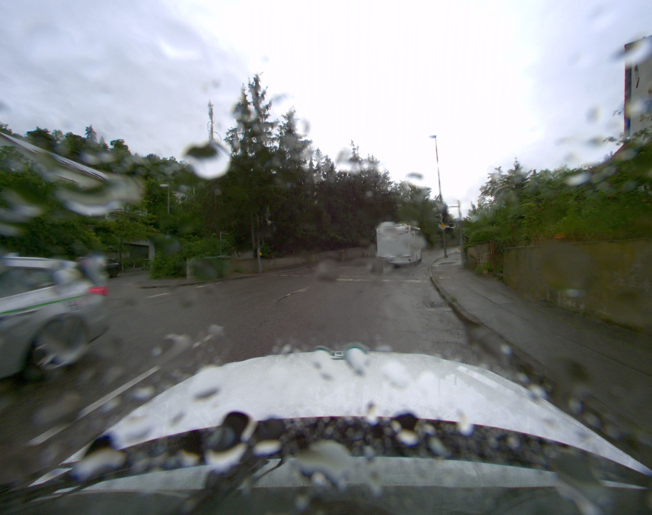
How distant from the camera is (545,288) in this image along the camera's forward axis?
629 cm

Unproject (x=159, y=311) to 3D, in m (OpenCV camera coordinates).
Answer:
(-3.99, 1.28, 7.09)

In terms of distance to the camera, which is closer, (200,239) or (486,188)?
(200,239)

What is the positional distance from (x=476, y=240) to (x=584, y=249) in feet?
30.5

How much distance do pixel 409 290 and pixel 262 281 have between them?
6.68 m

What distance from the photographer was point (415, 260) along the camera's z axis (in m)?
19.8

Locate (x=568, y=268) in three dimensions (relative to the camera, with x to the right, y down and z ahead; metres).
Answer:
(4.88, 0.21, 5.54)

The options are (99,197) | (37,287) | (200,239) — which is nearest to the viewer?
(37,287)

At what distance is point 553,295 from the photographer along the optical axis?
19.6 ft

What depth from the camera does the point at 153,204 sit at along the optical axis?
50.1m

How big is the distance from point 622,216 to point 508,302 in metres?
2.59

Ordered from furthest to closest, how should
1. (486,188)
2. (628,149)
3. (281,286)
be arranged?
(486,188), (281,286), (628,149)

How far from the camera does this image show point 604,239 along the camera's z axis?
470 centimetres

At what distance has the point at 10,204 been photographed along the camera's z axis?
1844cm

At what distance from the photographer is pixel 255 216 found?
2118cm

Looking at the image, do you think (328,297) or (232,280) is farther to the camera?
(232,280)

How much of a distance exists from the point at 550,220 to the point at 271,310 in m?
7.22

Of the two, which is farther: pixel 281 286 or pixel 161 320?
pixel 281 286

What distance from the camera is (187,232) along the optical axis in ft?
59.9

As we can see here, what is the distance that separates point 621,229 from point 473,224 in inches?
471

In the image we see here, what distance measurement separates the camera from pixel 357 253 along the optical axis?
3279 cm

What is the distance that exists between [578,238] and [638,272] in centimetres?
169

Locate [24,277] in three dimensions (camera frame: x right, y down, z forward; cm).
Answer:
(-362, 23, 360)
